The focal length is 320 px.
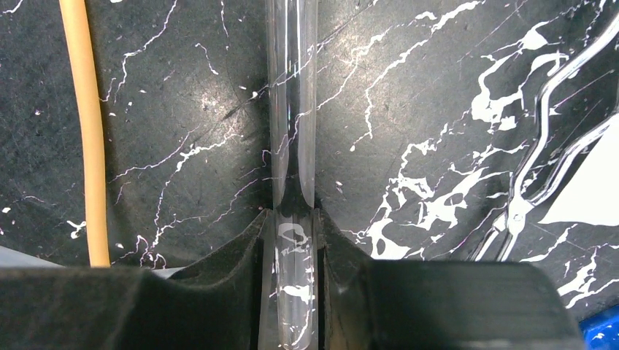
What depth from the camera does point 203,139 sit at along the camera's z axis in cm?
13.5

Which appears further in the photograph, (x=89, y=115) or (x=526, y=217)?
(x=526, y=217)

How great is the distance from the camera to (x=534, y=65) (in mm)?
130

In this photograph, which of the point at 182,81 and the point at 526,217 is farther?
the point at 526,217

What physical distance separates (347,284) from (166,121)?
11.7 cm

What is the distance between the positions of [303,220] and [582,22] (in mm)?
141

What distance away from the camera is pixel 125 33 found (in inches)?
4.63

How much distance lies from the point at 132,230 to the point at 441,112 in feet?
0.502

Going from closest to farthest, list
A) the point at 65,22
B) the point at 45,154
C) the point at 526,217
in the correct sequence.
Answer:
the point at 65,22, the point at 45,154, the point at 526,217

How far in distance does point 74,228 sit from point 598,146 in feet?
0.768

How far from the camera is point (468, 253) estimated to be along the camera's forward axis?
0.549ft

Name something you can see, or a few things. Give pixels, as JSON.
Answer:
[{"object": "clear glass tube", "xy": [292, 109]}]

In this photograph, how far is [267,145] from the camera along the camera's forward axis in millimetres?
138

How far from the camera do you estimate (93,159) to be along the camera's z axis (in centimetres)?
12.6

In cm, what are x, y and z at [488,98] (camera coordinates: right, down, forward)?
(7.6, -3.4, 13.4)

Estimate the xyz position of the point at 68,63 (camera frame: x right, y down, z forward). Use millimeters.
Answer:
(-93, -44, 121)

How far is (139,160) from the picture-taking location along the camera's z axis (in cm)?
13.8

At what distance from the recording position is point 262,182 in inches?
5.70
